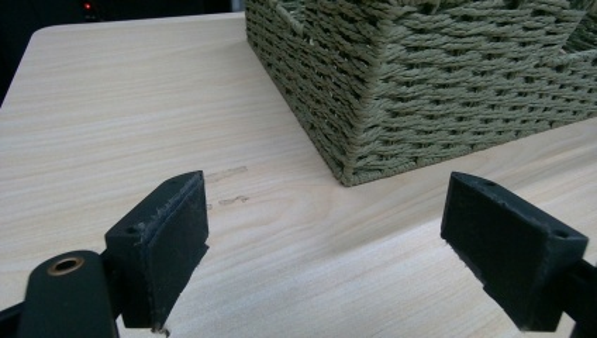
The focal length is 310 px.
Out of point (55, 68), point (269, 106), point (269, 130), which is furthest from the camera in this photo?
point (55, 68)

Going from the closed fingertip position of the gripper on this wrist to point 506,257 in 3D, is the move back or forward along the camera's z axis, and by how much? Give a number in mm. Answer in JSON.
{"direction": "back", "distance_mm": 36}

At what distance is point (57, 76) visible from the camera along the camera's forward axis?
293 millimetres

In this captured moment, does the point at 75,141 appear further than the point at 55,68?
No

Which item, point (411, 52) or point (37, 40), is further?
point (37, 40)

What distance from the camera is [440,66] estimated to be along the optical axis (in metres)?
0.178

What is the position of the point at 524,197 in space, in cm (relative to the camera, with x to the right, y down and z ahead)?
(16.5, 2.1, 22.2)

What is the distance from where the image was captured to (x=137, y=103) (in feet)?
0.890

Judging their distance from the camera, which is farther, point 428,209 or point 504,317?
point 428,209

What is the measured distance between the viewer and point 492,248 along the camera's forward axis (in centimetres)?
8.2

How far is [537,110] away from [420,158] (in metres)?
0.114

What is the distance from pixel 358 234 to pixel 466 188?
112 mm

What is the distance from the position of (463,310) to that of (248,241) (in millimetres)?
127

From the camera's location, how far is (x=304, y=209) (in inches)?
8.06

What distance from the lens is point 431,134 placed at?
8.47 inches

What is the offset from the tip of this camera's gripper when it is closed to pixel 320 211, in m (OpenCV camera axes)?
(0.005, 0.021, 0.091)

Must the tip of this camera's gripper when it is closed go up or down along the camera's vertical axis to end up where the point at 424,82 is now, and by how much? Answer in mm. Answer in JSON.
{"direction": "up", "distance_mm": 59}

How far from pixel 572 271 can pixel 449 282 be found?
119 millimetres

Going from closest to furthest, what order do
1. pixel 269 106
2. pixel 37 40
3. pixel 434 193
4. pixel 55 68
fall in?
1. pixel 434 193
2. pixel 269 106
3. pixel 55 68
4. pixel 37 40

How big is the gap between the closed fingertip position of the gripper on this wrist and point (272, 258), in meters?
0.084

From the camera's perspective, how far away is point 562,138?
10.65 inches

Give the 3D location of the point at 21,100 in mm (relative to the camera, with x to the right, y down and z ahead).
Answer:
(-242, -60, 265)

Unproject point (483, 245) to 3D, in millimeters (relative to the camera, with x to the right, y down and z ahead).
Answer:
(51, 21, 84)

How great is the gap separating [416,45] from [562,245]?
5.01 inches

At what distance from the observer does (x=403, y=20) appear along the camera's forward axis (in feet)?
0.492

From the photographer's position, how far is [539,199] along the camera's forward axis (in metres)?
0.221

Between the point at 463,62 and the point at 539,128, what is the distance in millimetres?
145
